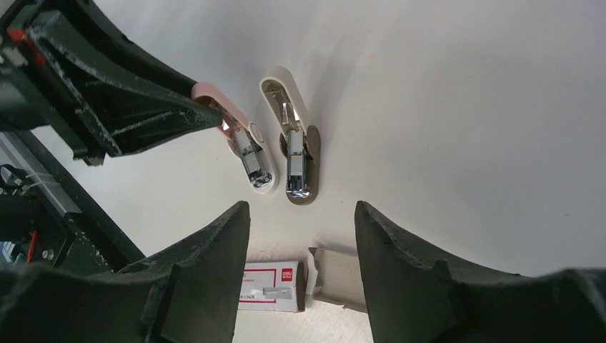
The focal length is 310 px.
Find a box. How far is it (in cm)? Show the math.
Pixel: (272, 292)
Opposite edges: (271, 310), (273, 262)
Apparent size = sqrt((273 - 271)**2 + (310 - 262)**2) = 48 px
Physical size ~ 3.7 cm
Distance = focal length * physical size / apparent size = 310 * 3.7 / 48 = 23.9 cm
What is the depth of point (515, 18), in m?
0.219
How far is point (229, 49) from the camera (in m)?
0.336
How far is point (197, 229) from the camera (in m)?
0.310
